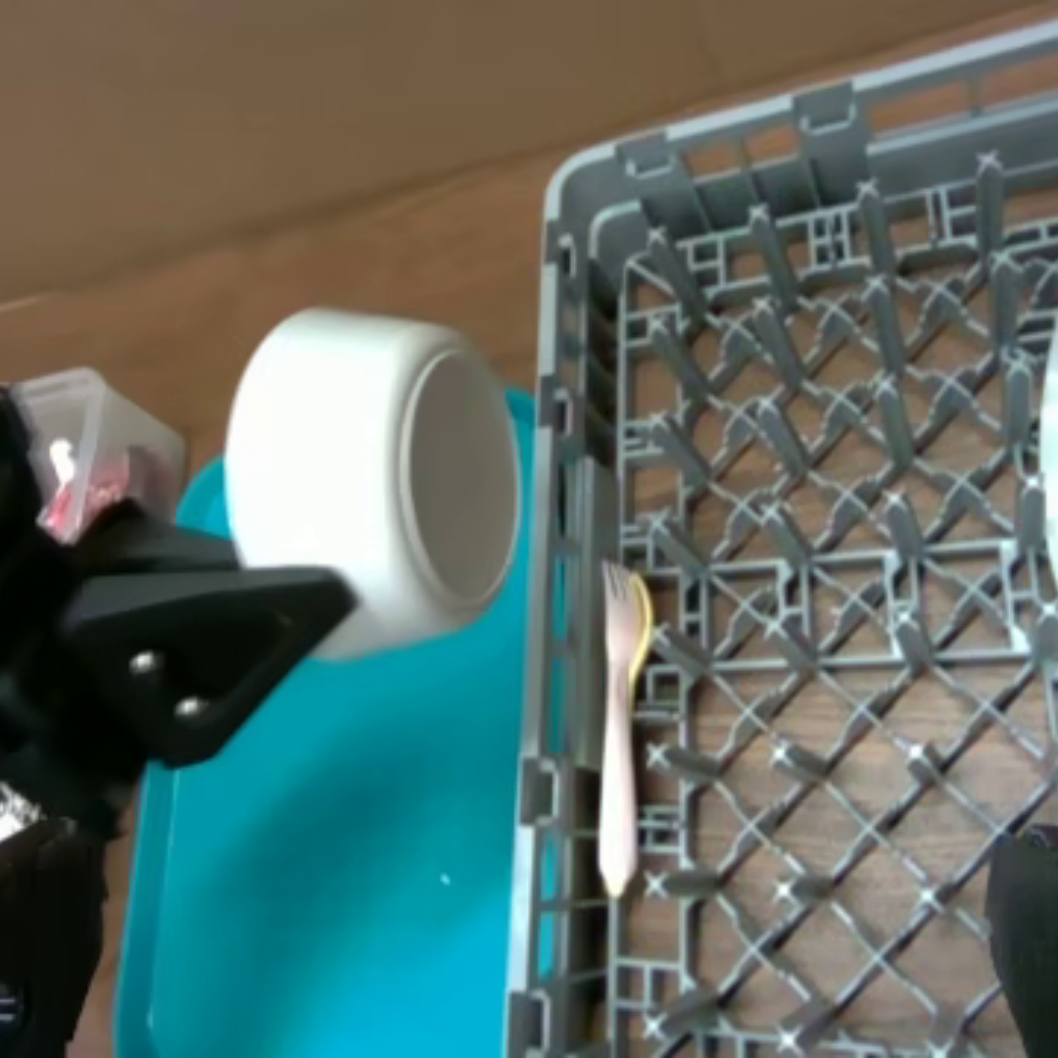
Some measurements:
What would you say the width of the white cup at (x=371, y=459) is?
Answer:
9.1 cm.
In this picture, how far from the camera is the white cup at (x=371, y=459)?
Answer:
27.0 cm.
